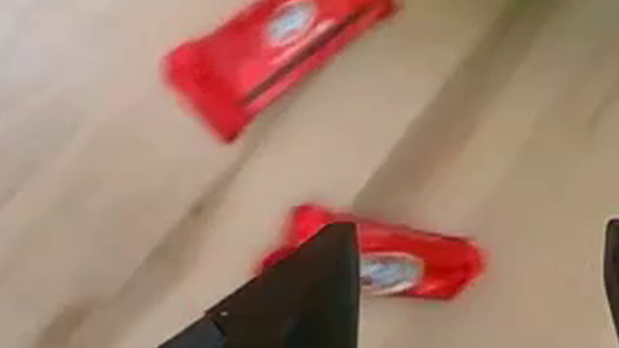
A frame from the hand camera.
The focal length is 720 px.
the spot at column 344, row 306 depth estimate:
9.3 cm
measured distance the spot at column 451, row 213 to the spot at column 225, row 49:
11.7 cm
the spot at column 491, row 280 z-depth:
31.5 cm
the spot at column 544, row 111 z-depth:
31.6 cm
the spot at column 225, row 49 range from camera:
27.0 cm
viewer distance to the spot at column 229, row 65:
27.1 cm
